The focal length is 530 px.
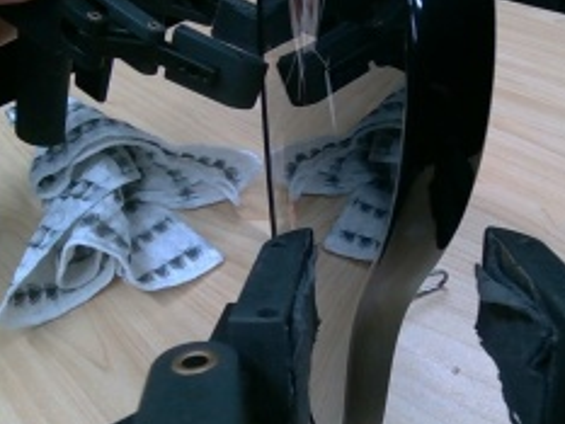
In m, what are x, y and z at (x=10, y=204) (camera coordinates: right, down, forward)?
(-0.185, -0.004, 0.392)

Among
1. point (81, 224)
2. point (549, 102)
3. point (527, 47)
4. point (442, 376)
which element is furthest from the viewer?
point (527, 47)

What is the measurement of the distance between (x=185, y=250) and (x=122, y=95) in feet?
0.711

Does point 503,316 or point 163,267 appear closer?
point 503,316

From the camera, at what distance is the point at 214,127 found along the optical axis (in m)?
0.421

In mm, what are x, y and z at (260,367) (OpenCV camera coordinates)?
(-3, 22, 74)

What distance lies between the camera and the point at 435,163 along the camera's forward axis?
0.067m

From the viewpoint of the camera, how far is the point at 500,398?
219mm

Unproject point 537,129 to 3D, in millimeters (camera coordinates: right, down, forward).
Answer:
(177, -58, 349)

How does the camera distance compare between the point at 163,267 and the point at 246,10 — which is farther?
the point at 163,267

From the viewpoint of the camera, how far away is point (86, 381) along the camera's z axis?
0.271 m

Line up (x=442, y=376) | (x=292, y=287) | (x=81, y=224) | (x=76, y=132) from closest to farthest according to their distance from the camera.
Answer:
(x=292, y=287), (x=442, y=376), (x=81, y=224), (x=76, y=132)

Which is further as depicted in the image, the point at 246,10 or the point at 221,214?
the point at 221,214

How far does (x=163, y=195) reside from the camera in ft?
1.164

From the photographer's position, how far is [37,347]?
0.963ft

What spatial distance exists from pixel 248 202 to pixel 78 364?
135mm

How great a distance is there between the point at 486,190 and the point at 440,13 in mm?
277

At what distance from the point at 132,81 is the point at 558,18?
392mm

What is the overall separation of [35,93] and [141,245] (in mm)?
99

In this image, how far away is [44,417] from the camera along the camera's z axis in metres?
0.261

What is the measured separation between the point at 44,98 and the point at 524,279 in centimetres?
27.0

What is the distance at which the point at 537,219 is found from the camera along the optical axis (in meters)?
0.290

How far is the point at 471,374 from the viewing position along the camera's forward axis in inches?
9.06
